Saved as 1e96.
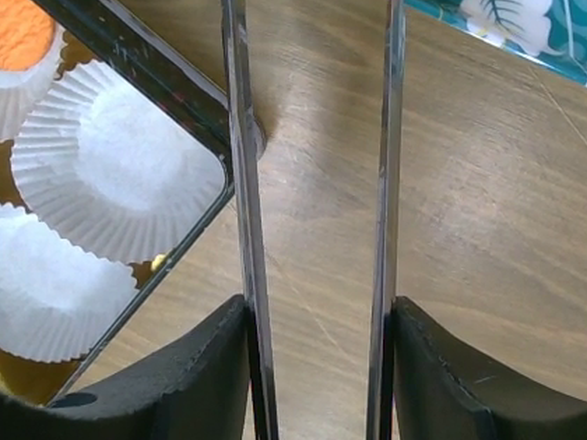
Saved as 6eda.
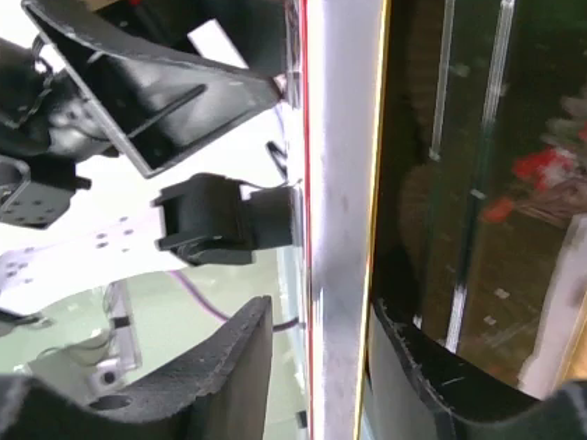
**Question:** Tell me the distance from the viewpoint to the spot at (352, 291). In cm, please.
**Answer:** 12.8cm

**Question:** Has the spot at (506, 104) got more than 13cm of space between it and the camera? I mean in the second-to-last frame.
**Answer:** Yes

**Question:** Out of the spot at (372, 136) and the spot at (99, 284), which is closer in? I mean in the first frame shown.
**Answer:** The spot at (372, 136)

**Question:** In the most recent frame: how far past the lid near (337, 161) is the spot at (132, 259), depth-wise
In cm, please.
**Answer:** 42.8cm

